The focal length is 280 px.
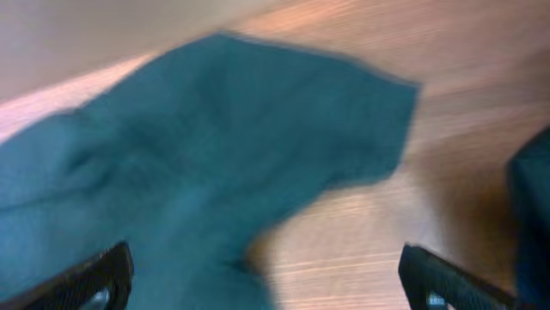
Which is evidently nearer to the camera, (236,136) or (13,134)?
(236,136)

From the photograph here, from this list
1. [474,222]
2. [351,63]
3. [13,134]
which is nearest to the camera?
[474,222]

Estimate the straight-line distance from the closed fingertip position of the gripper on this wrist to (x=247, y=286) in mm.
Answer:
142

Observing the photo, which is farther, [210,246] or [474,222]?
[210,246]

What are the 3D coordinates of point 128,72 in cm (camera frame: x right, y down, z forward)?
(-13.8, -7.8, 26.5)

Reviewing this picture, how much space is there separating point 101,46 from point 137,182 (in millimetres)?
136

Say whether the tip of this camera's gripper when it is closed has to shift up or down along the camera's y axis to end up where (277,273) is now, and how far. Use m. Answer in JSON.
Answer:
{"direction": "down", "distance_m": 0.057}

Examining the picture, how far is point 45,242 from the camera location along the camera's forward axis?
262mm

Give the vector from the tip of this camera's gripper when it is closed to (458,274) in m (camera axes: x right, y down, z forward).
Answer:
(0.047, -0.004, -0.025)

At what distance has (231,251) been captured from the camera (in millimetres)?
224

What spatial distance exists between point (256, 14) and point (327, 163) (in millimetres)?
144

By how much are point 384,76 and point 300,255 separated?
6.01 inches

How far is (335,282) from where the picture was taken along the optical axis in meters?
0.21

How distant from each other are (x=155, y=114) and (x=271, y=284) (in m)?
0.18

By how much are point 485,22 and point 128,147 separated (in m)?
0.31

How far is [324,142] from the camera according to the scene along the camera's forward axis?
21.9 cm

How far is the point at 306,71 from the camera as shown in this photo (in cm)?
22.9

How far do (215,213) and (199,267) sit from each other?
0.05 m

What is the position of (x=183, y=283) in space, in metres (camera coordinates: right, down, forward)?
(-0.073, 0.106, 0.228)

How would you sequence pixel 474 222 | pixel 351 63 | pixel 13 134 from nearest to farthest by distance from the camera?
pixel 474 222, pixel 351 63, pixel 13 134

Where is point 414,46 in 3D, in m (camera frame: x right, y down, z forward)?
(0.110, -0.082, 0.213)

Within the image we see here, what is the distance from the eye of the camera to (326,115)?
8.70 inches

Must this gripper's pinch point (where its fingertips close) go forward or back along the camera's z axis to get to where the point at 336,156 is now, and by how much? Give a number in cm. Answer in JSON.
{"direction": "forward", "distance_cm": 12.1}

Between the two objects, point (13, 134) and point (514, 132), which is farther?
point (13, 134)

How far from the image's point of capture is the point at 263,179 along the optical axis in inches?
8.87

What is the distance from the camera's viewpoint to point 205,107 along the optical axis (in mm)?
243

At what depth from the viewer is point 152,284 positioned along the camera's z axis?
232 mm
